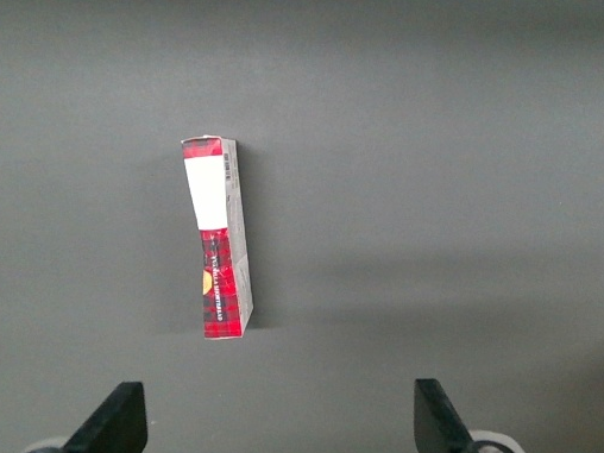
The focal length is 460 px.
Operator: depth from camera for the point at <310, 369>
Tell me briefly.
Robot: I'd estimate 22.6 in.
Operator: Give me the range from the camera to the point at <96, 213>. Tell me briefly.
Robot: 21.4 in from the camera.
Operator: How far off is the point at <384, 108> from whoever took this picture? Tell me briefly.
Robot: Maybe 20.3 in.
